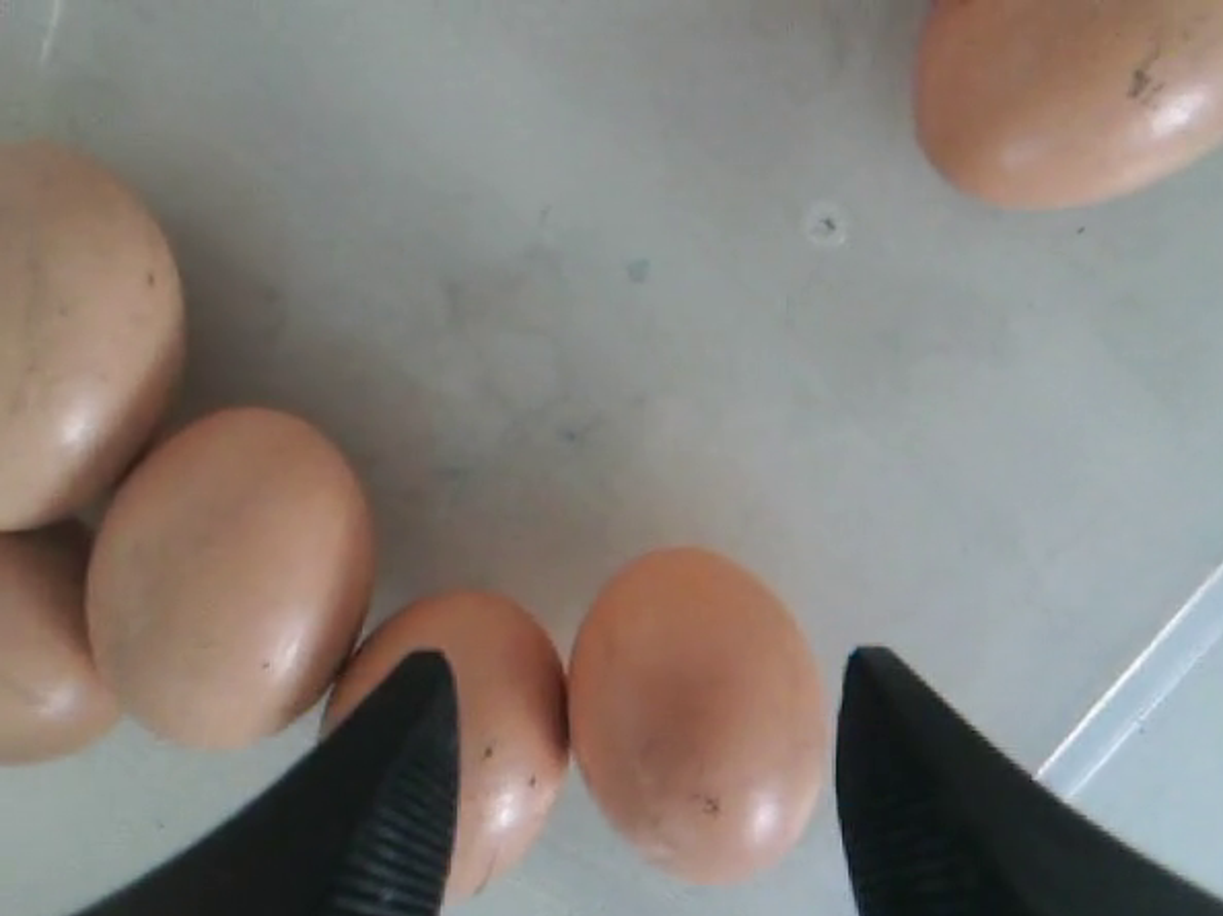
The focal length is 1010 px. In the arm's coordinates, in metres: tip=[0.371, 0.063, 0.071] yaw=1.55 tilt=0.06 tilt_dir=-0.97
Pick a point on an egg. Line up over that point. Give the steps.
Egg: pixel (231, 577)
Going straight down, the gripper lands at: (668, 469)
Error right in the image ≈ -0.064 m
Error up in the image ≈ -0.001 m
Image right, in the arm's axes = (cos(yaw), sin(yaw)) = (cos(1.55), sin(1.55)) = (0.021, 1.000)
Image up, in the arm's axes = (-sin(yaw), cos(yaw)) = (-1.000, 0.021)
Move = error right × image right + error up × image up = -0.064 × (0.021, 1.000) + (-0.001) × (-1.000, 0.021) = (0.000, -0.064) m
New position = tip + move = (0.371, 0.063) + (0.000, -0.064) = (0.371, -0.001) m
Distance to move = √(0.000² + (-0.064)²) = 0.064 m
Lined up already (within 0.02 m)? 0.064 ≥ 0.02, so no
